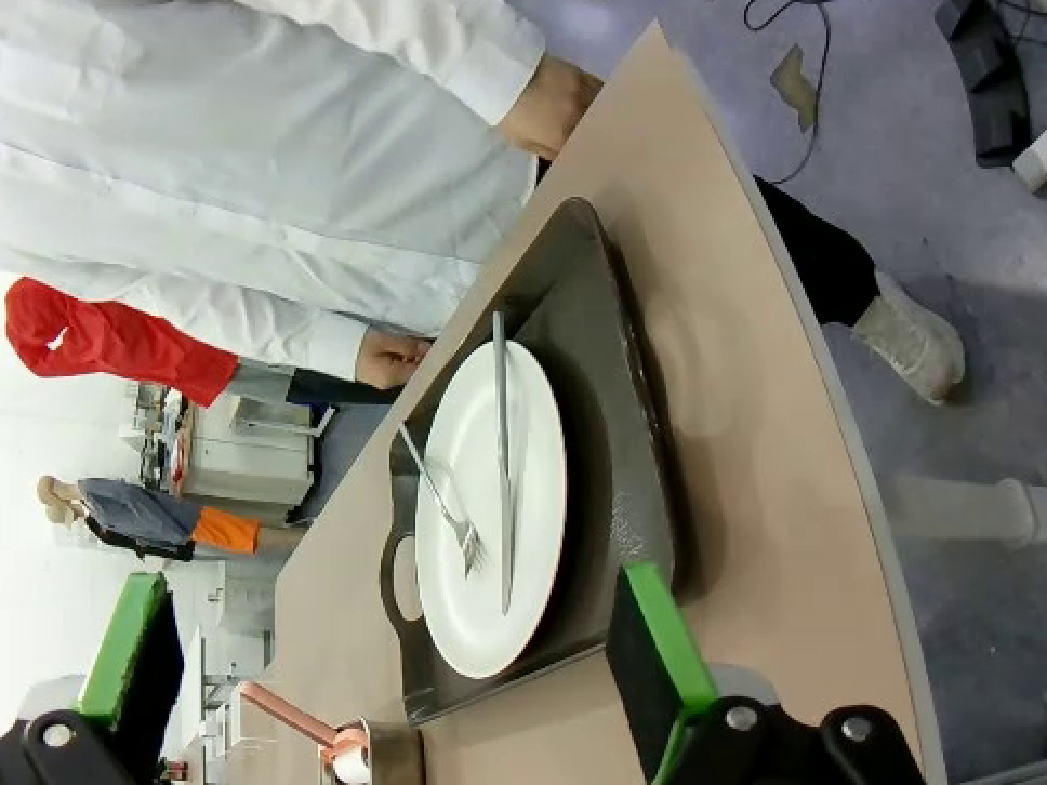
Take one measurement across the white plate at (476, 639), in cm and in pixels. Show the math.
Real size ~ 25.4 cm
Edge pixels: (491, 344), (491, 675)
Size in pixels = 675 - 344 = 331 px
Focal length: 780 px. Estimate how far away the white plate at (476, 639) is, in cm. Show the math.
Distance from the camera = focal length * real size / size in pixels = 780 * 25.4 / 331 = 59.9 cm
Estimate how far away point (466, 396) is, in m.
0.649
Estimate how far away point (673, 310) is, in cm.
44.2
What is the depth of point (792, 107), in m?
1.440
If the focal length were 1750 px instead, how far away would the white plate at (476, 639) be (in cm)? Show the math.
Distance from the camera = focal length * real size / size in pixels = 1750 * 25.4 / 331 = 134.3 cm
